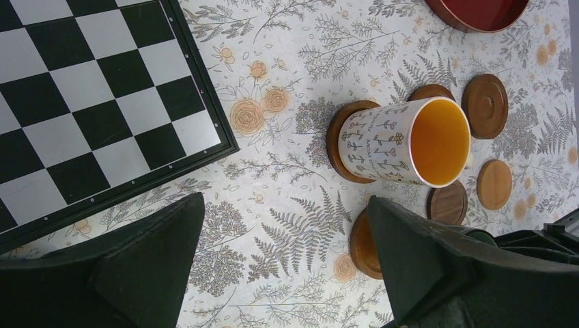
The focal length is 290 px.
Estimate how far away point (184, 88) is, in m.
0.281
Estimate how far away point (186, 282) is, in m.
0.125
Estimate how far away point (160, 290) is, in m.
0.100
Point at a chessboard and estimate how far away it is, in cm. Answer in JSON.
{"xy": [113, 121], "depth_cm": 25.8}
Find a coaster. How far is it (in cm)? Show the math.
Location: (485, 97)
Opposite edges: (476, 76), (496, 136)
Span in pixels = √((496 − 476)² + (136 − 76)²) = 63 px
Actual span ≈ 11.1 cm
Distance from the camera = focal length × actual span / span in pixels = 290 × 11.1 / 63 = 51.1 cm
